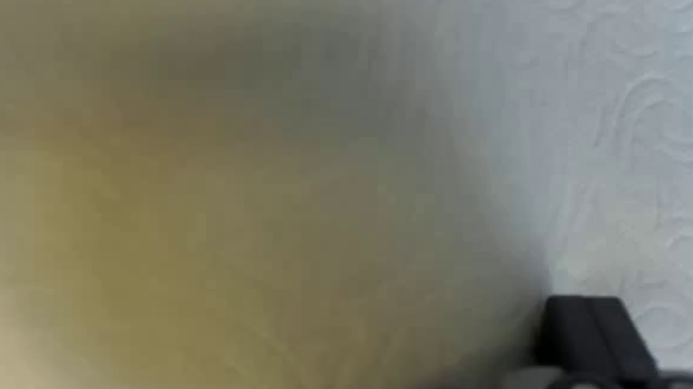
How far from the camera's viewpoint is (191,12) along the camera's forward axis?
148 mm

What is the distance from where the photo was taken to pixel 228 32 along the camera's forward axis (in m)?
0.149

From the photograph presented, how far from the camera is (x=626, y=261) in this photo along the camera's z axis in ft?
0.554

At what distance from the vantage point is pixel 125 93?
149 millimetres

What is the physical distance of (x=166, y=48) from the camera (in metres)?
0.149

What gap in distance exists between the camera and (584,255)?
16.6 centimetres

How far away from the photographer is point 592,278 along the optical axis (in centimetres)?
16.7

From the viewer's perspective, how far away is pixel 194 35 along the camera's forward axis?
149 mm
